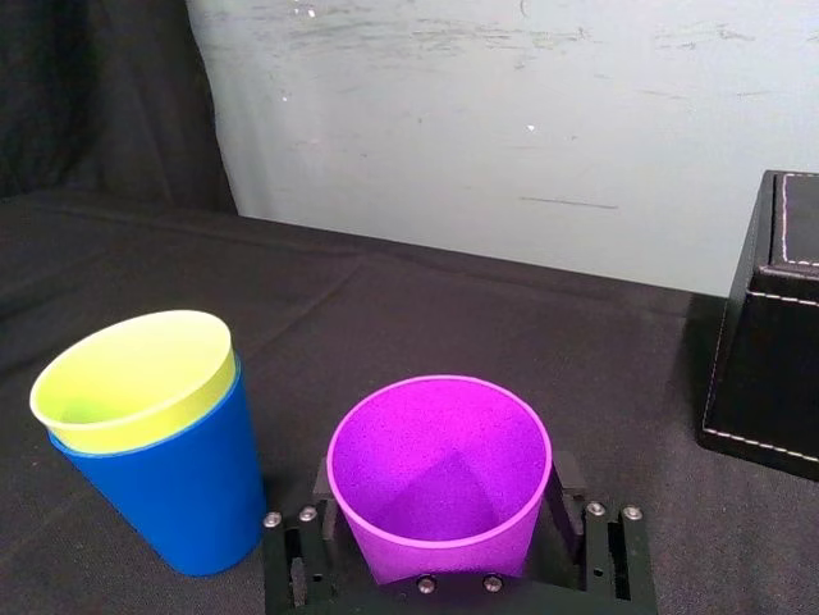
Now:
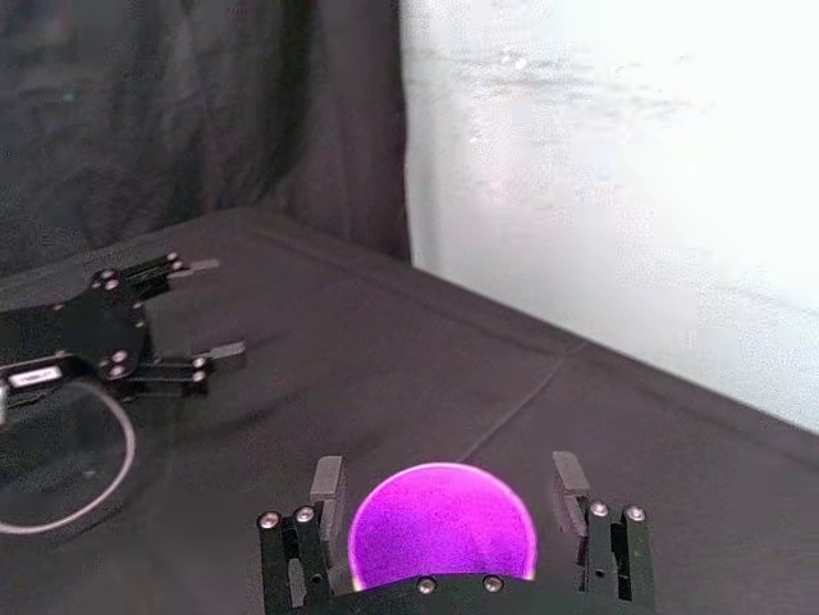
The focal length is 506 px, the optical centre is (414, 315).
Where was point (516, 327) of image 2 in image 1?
[324, 242]
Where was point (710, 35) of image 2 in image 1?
out of view
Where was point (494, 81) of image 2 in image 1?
[291, 34]
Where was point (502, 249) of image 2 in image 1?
[333, 205]
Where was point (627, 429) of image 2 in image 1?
[419, 297]
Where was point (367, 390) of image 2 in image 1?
hidden
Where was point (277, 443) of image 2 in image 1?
hidden
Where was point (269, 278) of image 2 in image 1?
[66, 244]
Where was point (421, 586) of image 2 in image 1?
on the gripper
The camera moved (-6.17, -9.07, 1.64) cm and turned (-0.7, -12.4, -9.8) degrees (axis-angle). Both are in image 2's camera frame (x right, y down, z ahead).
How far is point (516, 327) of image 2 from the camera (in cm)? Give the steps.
Same point in image 1: (324, 242)
Lens distortion: small
Without the rotation = (324, 242) rotated by (0.7, 12.4, 9.8) degrees = (448, 232)
Parallax in y = 232 - 327 = -95 px
Pixels from centre = 232 - 315 = -83 px
Depth = (focal length * move down - pixels from centre * move ahead) / parallax = (506 * (-9.07) - (-83) * 1.64) / (-95) = (-4589.42 - (-136.12)) / (-95) = -4453.3 / (-95) = 46.9 cm
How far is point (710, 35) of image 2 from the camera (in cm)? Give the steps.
Same point in image 1: out of view, so can't triangulate
Depth: about 50.6 cm
